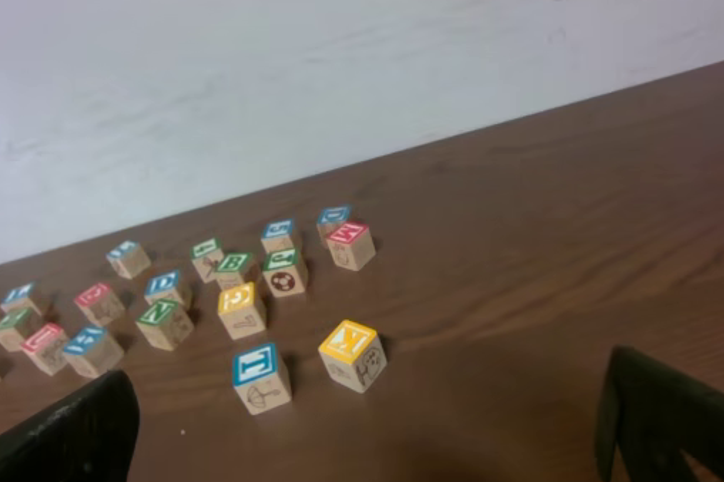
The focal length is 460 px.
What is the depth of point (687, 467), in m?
0.080
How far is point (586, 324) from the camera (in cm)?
30.0
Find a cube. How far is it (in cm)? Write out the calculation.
Pixel: (352, 354)
Endpoints: (331, 333), (377, 376)
Size in pixels = sqrt((377 - 331)**2 + (376 - 333)**2) = 63 px
Actual size ~ 4.1 cm
Depth = focal length * actual size / size in pixels = 460 * 4.1 / 63 = 29.9 cm
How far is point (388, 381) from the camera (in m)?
0.305
